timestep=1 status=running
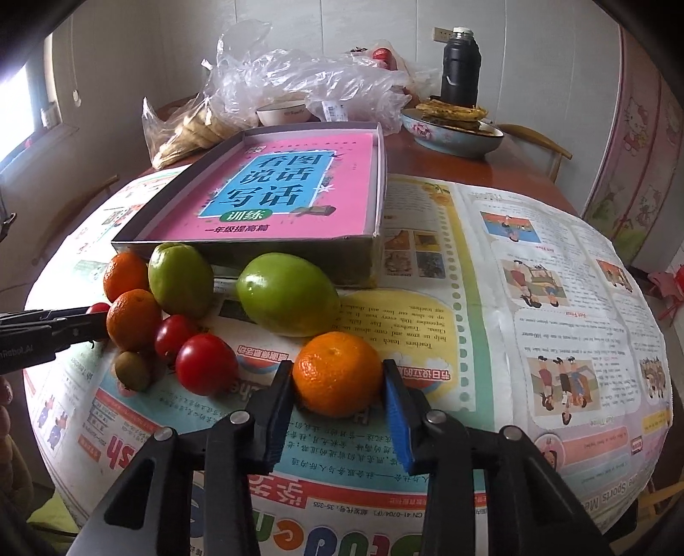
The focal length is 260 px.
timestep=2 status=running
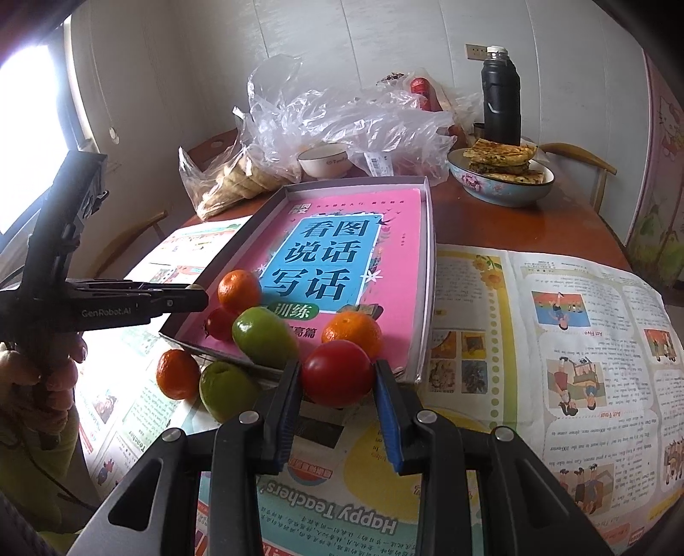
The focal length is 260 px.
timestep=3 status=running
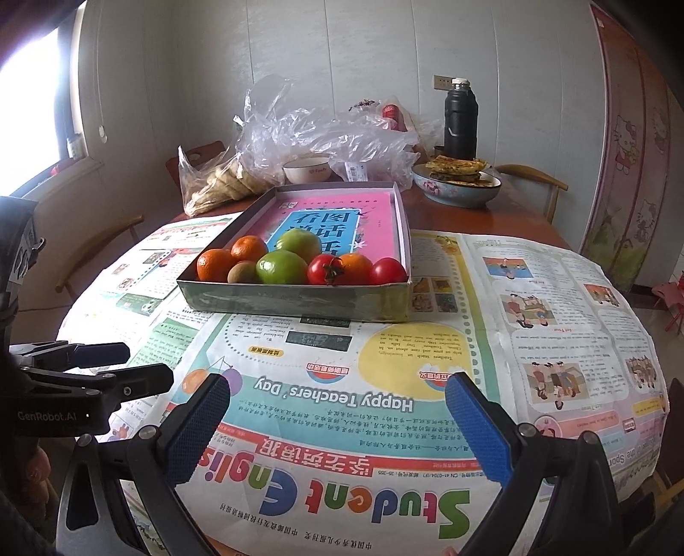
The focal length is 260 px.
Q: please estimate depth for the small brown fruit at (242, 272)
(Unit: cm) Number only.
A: 22
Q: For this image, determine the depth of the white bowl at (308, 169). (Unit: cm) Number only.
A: 50
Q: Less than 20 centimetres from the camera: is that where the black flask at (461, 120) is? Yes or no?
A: No.
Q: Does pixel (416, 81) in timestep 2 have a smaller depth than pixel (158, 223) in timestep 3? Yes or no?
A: Yes.
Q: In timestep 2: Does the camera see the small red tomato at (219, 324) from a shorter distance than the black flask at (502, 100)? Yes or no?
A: Yes.
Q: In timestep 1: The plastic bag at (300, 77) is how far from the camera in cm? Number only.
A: 30
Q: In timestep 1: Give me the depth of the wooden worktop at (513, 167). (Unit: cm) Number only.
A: 33
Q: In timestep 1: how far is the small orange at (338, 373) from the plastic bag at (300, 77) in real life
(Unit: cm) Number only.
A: 44
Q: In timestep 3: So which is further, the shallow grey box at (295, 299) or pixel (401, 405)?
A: shallow grey box at (295, 299)
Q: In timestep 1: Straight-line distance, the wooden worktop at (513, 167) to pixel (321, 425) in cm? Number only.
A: 47
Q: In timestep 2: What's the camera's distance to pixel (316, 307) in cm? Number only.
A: 23
